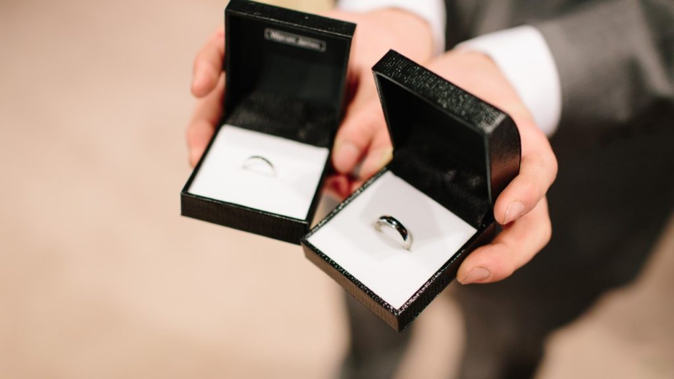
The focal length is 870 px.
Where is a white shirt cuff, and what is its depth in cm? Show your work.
Pixel: (526, 71)
Edges: (497, 31), (559, 116)
Apparent size = √((559 − 497)² + (116 − 31)²) = 105 px
Real size ≈ 5.6 cm
Distance = focal length × real size / apparent size = 870 × 5.6 / 105 = 46.4 cm
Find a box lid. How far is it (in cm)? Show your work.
Pixel: (447, 139)
Edges: (381, 59), (495, 199)
Apparent size = √((495 − 381)² + (199 − 59)²) = 181 px
Real size ≈ 8.0 cm
Distance = focal length × real size / apparent size = 870 × 8.0 / 181 = 38.5 cm
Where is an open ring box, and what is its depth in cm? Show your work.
Pixel: (419, 194)
Edges: (368, 307), (464, 91)
Apparent size = √((464 − 368)² + (307 − 91)²) = 236 px
Real size ≈ 10.8 cm
Distance = focal length × real size / apparent size = 870 × 10.8 / 236 = 39.8 cm
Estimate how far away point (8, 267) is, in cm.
60.6
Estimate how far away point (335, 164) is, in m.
0.448
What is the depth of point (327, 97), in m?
0.463
